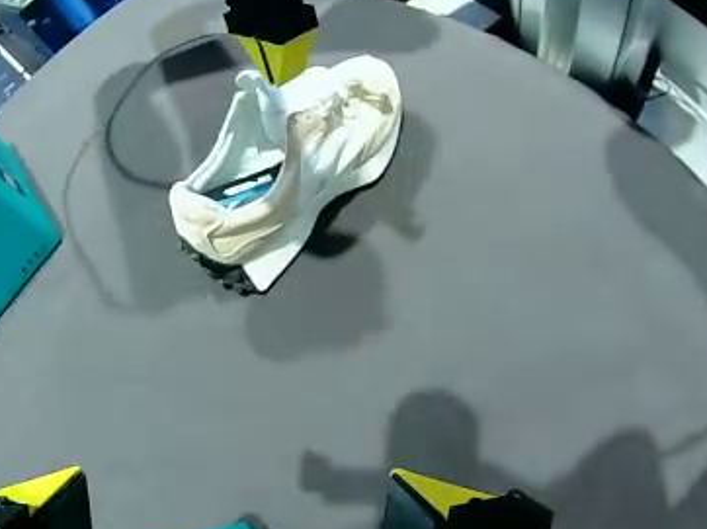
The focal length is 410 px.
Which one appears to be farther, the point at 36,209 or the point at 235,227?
the point at 36,209

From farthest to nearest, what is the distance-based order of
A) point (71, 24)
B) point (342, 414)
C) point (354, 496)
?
1. point (71, 24)
2. point (342, 414)
3. point (354, 496)

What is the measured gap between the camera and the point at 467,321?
0.337m

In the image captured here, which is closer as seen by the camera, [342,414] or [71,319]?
[342,414]

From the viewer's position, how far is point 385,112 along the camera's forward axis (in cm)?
39.0

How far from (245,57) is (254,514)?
0.569 m

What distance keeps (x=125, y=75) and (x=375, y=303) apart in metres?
0.579

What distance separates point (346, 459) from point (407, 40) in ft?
1.689

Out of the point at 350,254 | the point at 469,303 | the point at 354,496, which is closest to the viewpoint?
the point at 354,496

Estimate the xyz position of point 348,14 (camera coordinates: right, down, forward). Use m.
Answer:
(0.015, -0.384, 0.555)

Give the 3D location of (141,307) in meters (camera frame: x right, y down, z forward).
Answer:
(-0.211, 0.040, 0.375)

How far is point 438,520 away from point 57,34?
2679 millimetres

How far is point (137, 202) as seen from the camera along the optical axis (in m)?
0.439

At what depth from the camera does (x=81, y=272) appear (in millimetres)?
406

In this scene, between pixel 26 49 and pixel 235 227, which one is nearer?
pixel 235 227

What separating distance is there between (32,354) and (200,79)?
0.438m

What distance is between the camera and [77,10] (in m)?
1.649

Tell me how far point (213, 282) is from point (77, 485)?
1.030 ft

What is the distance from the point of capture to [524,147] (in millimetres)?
411

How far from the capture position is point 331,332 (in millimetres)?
345

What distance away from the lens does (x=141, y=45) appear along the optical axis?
618 millimetres

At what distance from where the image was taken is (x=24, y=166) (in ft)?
1.721

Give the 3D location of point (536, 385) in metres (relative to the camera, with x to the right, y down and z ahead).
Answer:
(0.155, 0.091, 0.308)
